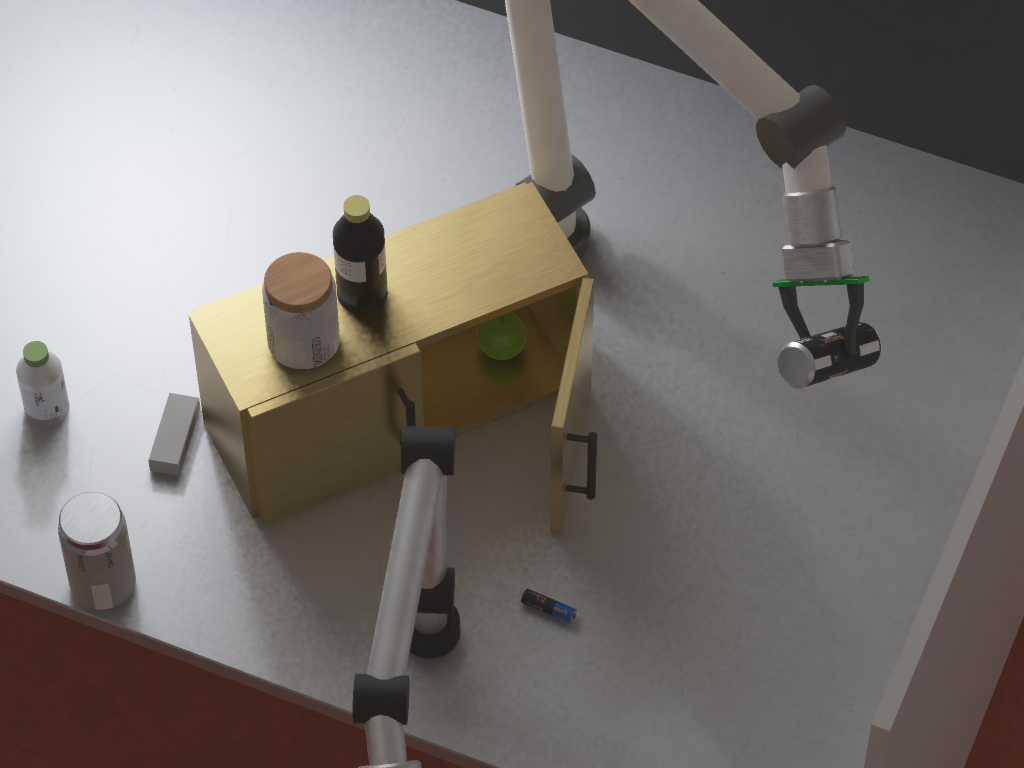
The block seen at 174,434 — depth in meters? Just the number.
4.17
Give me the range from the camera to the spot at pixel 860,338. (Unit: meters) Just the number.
3.91
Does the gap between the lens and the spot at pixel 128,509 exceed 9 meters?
No.
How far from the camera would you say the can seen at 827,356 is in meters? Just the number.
3.87
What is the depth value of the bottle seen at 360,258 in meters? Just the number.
3.92
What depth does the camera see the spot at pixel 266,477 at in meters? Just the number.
4.04
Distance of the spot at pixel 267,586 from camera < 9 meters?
Yes.
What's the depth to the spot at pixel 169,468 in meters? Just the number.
4.15
